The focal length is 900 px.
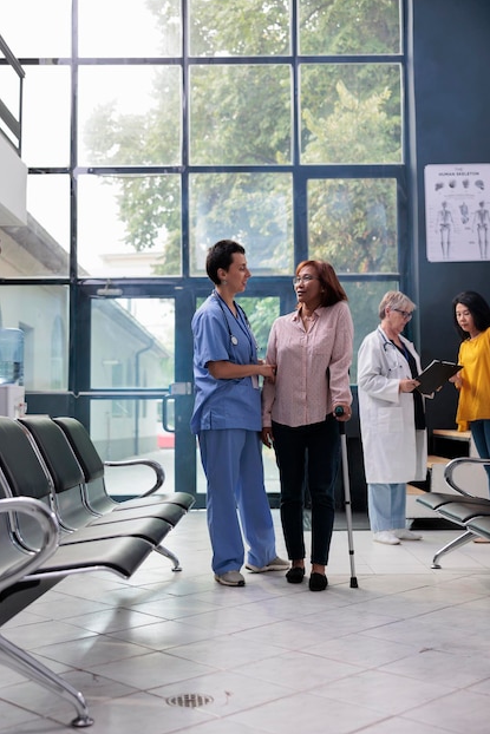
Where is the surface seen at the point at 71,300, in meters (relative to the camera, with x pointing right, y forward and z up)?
(-1.34, 6.97, 0.51)

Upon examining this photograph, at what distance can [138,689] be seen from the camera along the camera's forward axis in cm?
242

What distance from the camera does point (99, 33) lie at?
7.14 m

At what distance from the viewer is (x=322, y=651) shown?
109 inches

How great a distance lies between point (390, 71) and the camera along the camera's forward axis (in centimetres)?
708

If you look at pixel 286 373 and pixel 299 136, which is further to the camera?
pixel 299 136

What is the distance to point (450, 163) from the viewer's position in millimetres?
6779

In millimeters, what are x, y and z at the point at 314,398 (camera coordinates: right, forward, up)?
(291, 3771, -131)

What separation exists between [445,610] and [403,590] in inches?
15.7

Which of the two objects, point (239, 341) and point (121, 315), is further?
point (121, 315)

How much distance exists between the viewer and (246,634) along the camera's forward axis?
301 cm

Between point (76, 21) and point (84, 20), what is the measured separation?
0.07 m

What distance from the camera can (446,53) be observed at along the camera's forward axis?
22.3 ft

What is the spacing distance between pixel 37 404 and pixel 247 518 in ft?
11.0

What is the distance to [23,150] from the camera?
277 inches

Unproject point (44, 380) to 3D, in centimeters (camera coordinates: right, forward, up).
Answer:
(-154, 695, -10)

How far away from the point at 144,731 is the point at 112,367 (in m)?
5.01

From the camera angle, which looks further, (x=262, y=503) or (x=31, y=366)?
(x=31, y=366)

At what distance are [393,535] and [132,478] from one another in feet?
8.21

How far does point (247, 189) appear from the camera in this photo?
7033 millimetres

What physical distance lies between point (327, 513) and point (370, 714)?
158 centimetres
